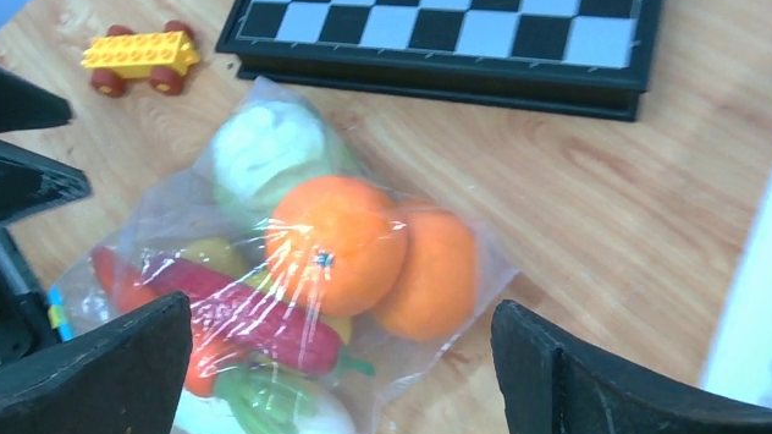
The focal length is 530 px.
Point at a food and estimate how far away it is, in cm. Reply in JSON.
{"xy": [335, 234], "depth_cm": 25.8}
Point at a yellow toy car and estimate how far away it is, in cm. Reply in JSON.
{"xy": [127, 55], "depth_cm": 45.7}
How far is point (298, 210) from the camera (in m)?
0.268
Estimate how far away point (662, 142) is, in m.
0.336
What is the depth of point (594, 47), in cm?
32.9
